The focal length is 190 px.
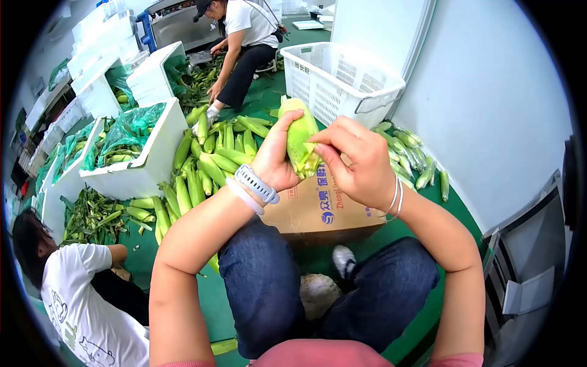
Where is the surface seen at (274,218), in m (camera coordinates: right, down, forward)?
(-0.051, 0.106, 0.561)

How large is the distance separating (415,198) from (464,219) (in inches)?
46.07

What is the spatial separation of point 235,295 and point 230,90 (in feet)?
3.530

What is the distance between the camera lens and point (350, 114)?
80.1cm

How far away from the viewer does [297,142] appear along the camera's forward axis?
0.224m

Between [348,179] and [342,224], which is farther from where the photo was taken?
[342,224]

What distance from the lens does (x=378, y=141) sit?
0.175 metres

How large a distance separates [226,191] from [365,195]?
6.56 inches

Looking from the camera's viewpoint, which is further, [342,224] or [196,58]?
[196,58]

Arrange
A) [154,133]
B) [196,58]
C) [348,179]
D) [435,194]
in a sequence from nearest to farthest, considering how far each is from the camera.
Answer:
[348,179], [154,133], [435,194], [196,58]

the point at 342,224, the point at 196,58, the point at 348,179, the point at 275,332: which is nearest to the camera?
the point at 348,179

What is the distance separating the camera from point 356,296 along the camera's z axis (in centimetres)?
31.2

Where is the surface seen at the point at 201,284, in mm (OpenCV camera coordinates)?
(-368, 412, 628)

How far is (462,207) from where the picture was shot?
81.0 centimetres

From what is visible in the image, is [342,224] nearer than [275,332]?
No

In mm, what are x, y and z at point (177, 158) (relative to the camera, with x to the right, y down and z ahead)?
(-551, -124, 789)

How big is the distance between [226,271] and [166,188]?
61.0 centimetres

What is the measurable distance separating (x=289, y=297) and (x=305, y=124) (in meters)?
0.277

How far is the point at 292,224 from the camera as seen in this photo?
1.819ft

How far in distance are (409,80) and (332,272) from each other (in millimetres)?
1138

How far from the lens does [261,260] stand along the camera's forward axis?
0.786ft

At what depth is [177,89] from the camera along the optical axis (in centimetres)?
108.6

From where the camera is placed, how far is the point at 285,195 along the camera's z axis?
0.602 meters
